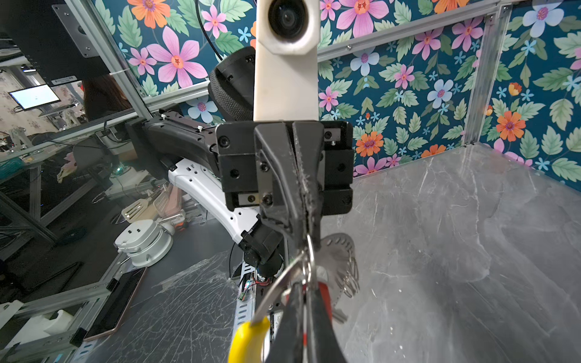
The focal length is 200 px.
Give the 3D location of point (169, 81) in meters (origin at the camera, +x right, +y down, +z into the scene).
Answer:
(-0.372, -0.241, 0.560)

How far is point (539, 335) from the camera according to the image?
12.35 inches

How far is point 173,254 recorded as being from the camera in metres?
0.629

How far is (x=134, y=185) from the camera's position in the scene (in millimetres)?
1024

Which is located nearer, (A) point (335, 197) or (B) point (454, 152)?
(A) point (335, 197)

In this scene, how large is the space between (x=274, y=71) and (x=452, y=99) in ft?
2.627

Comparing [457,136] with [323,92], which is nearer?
[323,92]

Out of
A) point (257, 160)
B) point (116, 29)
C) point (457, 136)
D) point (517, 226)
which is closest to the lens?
point (257, 160)

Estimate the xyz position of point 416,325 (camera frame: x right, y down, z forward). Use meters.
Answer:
(0.196, 0.250, 0.360)

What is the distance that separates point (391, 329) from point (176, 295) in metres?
0.501

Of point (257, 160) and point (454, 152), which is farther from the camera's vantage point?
point (454, 152)

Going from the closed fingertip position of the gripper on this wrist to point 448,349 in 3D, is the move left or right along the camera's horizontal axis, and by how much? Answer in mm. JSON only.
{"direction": "right", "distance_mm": 231}

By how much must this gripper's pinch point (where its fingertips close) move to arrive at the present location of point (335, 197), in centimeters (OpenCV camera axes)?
(2.6, -3.4, 6.8)

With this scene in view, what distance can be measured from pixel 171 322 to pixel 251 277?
195 mm

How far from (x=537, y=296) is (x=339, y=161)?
47.0 centimetres

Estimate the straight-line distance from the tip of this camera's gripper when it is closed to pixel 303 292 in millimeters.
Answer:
15

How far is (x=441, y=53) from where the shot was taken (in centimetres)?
62.8

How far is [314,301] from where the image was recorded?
3.01 inches

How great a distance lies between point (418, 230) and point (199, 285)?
56.8 cm

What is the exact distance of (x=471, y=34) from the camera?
61.2 centimetres

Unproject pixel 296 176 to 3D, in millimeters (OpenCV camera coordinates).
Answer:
(-4, 1, 94)

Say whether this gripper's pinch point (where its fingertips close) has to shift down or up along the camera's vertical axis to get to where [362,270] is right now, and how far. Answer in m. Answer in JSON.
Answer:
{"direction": "down", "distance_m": 0.152}

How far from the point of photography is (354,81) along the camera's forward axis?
636mm

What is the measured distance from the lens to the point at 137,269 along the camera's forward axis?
601mm

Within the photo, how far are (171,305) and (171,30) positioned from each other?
2.087 feet

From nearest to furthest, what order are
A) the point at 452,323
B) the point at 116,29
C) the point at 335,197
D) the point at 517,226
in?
the point at 335,197
the point at 452,323
the point at 517,226
the point at 116,29

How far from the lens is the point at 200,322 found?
446 mm
